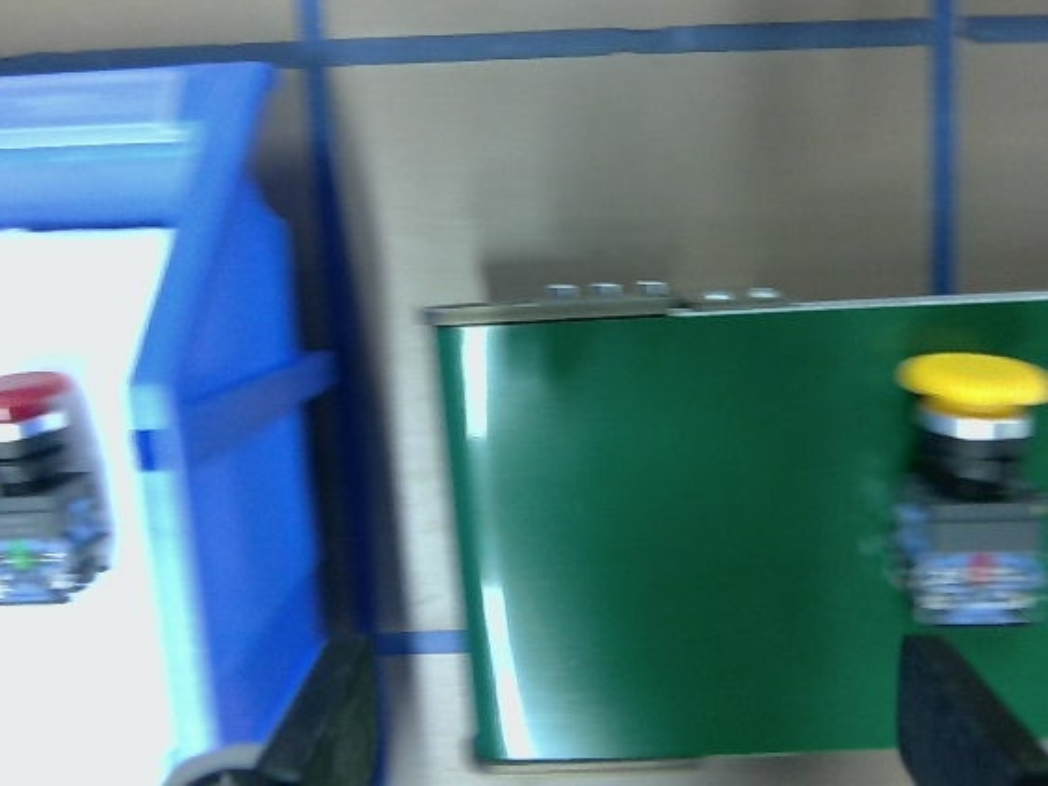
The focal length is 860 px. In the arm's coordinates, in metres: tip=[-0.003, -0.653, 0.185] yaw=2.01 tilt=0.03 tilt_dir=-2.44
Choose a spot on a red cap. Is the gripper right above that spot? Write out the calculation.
Red cap: at (12, 396)
Spot straight below the gripper: (621, 489)
Offset right in the picture ≈ -0.203 m
Offset up in the picture ≈ 0.034 m
Picture right, in the arm's axes = (cos(yaw), sin(yaw)) = (cos(2.01), sin(2.01)) = (-0.425, 0.905)
Picture up, in the arm's axes = (-sin(yaw), cos(yaw)) = (-0.905, -0.425)
Move = offset right × picture right + offset up × picture up = -0.203 × (-0.425, 0.905) + 0.034 × (-0.905, -0.425) = (0.056, -0.198) m
New position = tip + move = (-0.003, -0.653) + (0.056, -0.198) = (0.053, -0.851) m
Distance to move = √(0.056² + (-0.198)²) = 0.206 m
Lined up (within 0.02 m)? 0.206 ≥ 0.02, so no
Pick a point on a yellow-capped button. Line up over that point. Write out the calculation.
Yellow-capped button: at (967, 385)
Spot straight below the gripper: (621, 489)
Offset right in the picture ≈ 0.103 m
Offset up in the picture ≈ 0.034 m
Picture right, in the arm's axes = (cos(yaw), sin(yaw)) = (cos(2.01), sin(2.01)) = (-0.425, 0.905)
Picture up, in the arm's axes = (-sin(yaw), cos(yaw)) = (-0.905, -0.425)
Move = offset right × picture right + offset up × picture up = 0.103 × (-0.425, 0.905) + 0.034 × (-0.905, -0.425) = (-0.075, 0.079) m
New position = tip + move = (-0.003, -0.653) + (-0.075, 0.079) = (-0.078, -0.574) m
Distance to move = √((-0.075)² + 0.079²) = 0.109 m
Lined up already (within 0.02 m)? 0.109 ≥ 0.02, so no
